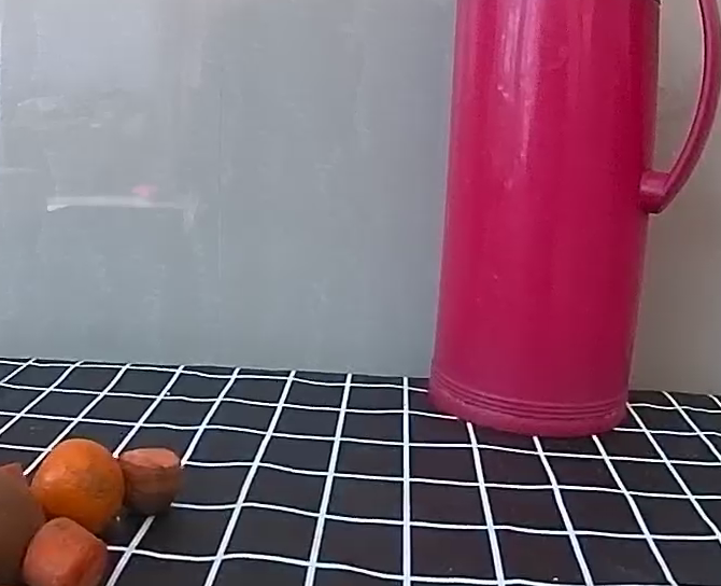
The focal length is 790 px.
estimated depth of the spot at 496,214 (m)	0.45
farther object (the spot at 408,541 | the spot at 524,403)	spot at 524,403
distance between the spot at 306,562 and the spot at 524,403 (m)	0.19
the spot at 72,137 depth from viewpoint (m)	0.55
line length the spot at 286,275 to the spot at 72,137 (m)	0.19
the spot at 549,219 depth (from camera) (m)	0.44
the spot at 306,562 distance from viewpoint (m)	0.30
